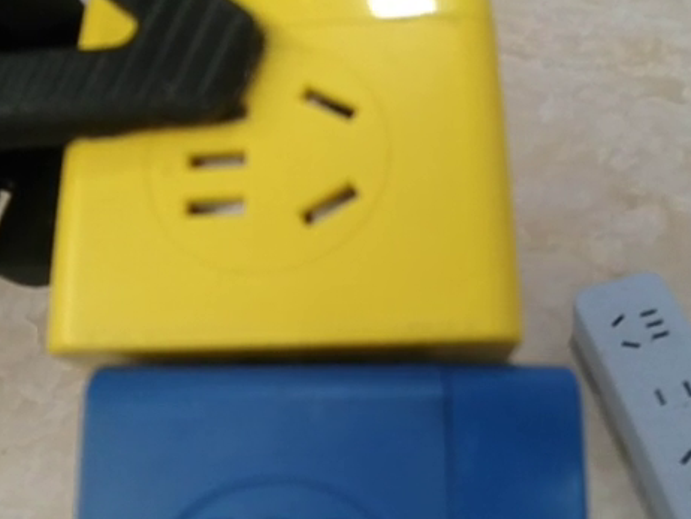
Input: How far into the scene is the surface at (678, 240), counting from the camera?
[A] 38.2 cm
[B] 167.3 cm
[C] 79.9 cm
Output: [A]
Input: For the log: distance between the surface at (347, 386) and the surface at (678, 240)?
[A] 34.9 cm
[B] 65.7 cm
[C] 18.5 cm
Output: [A]
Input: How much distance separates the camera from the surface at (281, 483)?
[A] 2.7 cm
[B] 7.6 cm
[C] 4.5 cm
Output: [B]
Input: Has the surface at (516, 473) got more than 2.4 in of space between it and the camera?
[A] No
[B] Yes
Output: [B]
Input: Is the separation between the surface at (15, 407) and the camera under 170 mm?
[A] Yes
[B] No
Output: [B]
